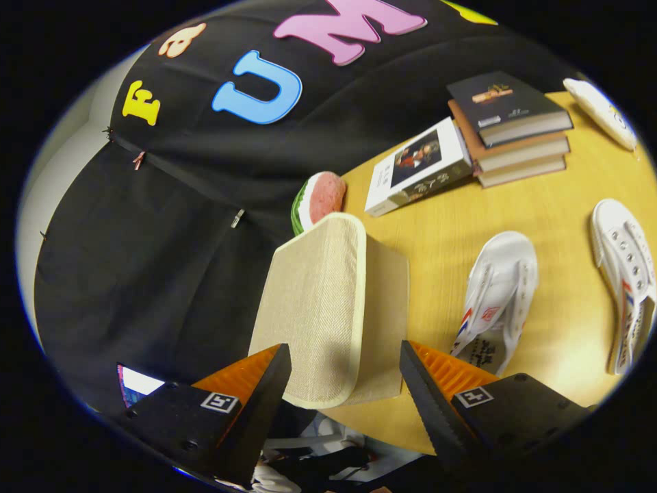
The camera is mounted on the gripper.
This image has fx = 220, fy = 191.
Could you estimate how far the box at <327, 308> is from the camera? Answer in a sentence. Answer: From the viewpoint of this photo, the box at <327, 308> is 22.5 cm away.
Could you estimate how far the point at <429, 221> is from the camera? Answer in a sentence. Answer: From the viewpoint of this photo, the point at <429, 221> is 38.5 cm away.
Could you estimate how far the point at <484, 140> is from the camera? Answer in a sentence. Answer: From the viewpoint of this photo, the point at <484, 140> is 23.4 cm away.
